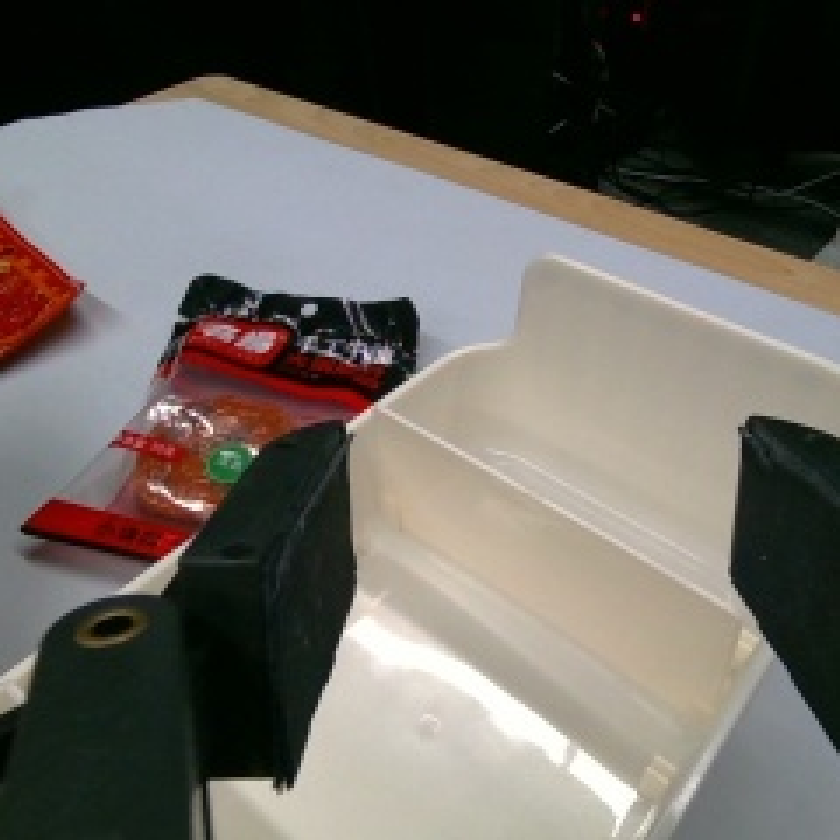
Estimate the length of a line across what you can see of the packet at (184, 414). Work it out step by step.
True span ≈ 16.4 cm
Edges: (27, 530), (343, 298)
Apparent span = √((343 − 27)² + (530 − 298)²) = 392 px
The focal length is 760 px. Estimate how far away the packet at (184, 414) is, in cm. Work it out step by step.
Distance = focal length × true span ÷ apparent span = 760 × 16.4 ÷ 392 = 31.8 cm
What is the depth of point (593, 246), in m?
0.430
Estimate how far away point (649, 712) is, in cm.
22.3
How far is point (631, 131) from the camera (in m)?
2.047
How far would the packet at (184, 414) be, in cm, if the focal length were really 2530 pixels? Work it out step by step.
Distance = focal length × true span ÷ apparent span = 2530 × 16.4 ÷ 392 = 105.8 cm
